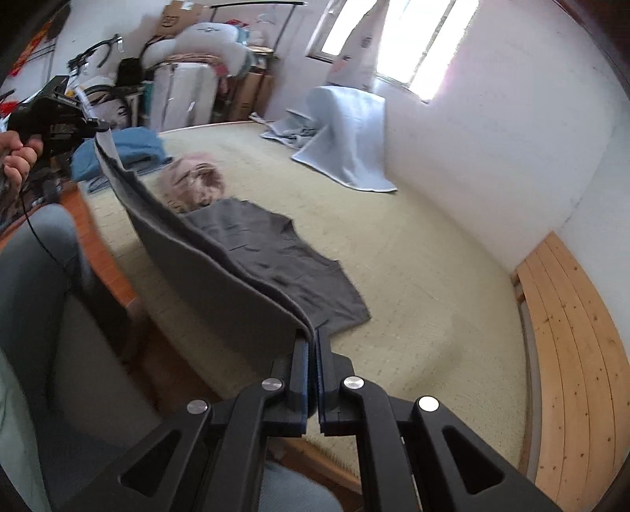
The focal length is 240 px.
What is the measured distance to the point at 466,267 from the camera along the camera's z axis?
3.142ft

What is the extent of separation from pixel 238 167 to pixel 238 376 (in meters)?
0.76

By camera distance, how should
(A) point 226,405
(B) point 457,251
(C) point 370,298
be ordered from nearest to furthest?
(A) point 226,405 < (C) point 370,298 < (B) point 457,251

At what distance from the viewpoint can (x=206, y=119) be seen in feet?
3.97

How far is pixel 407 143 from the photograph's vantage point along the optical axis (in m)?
1.25

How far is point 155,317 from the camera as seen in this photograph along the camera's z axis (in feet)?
1.24

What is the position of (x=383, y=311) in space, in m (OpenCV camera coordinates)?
(0.181, 0.102, 0.594)

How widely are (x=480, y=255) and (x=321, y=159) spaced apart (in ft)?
3.38

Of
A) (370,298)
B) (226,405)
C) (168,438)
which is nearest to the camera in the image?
(168,438)

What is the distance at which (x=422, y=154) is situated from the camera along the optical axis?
123.7cm

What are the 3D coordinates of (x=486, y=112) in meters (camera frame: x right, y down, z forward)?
(0.995, -0.904, 0.874)

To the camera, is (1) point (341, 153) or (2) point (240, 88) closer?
(1) point (341, 153)

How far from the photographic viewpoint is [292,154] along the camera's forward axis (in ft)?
3.50

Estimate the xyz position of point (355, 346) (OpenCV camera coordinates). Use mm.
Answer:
(93, 161, 496)

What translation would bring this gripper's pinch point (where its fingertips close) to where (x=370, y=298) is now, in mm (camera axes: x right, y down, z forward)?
(148, 33, 480)

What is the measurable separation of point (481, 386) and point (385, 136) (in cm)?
141.8

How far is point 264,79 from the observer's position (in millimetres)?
1308

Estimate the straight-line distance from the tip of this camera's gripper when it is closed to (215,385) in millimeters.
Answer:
305

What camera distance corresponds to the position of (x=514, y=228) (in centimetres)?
108.8

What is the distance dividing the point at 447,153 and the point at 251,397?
1.55 meters

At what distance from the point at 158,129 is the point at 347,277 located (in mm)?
1407

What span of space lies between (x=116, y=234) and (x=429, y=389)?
0.85m

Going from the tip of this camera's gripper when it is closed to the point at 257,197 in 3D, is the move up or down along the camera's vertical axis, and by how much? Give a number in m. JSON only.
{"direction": "up", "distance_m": 0.271}

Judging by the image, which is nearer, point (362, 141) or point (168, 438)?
point (168, 438)

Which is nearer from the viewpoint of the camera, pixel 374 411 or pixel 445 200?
pixel 374 411

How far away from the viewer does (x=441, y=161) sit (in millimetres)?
1193

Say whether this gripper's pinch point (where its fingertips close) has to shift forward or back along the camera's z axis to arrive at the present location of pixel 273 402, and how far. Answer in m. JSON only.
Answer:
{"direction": "back", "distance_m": 0.056}
